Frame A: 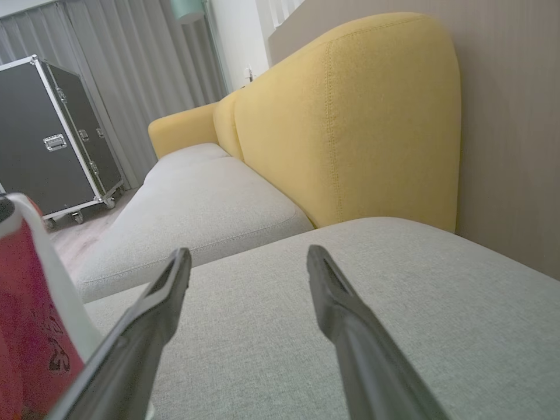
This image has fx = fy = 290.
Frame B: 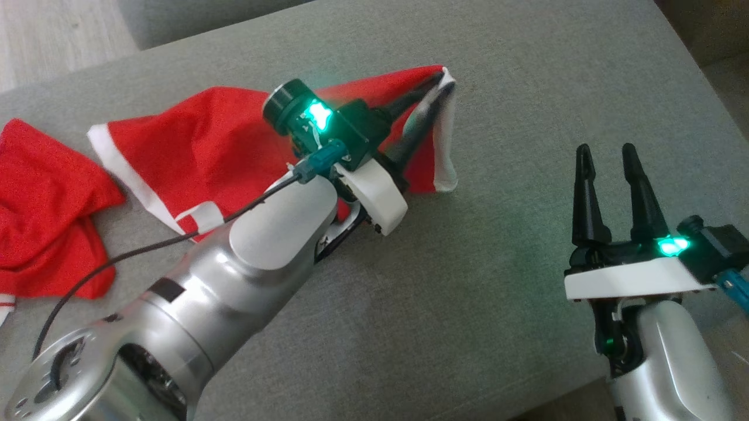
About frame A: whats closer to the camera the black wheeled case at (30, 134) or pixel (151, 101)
the black wheeled case at (30, 134)
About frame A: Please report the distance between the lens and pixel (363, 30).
21.7 inches
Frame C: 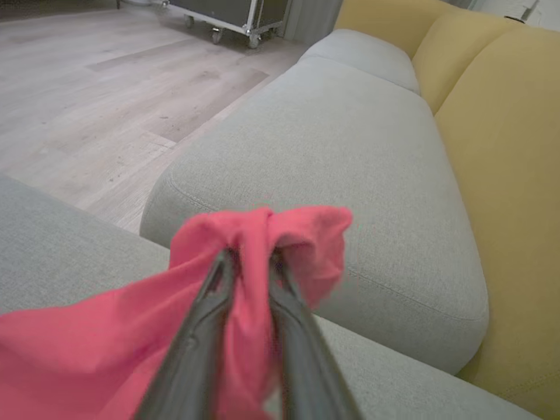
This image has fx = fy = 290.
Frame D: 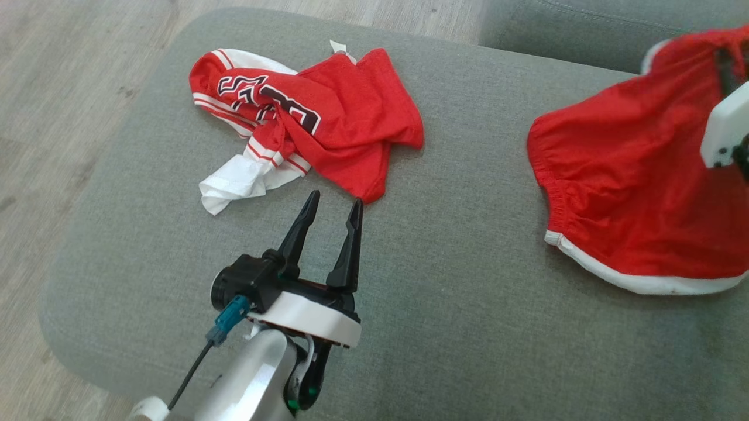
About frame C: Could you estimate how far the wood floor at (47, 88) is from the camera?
45.0 inches
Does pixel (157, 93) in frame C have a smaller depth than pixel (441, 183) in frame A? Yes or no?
no
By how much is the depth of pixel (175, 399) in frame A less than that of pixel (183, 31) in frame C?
82.3 inches
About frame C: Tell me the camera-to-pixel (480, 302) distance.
17.3 inches
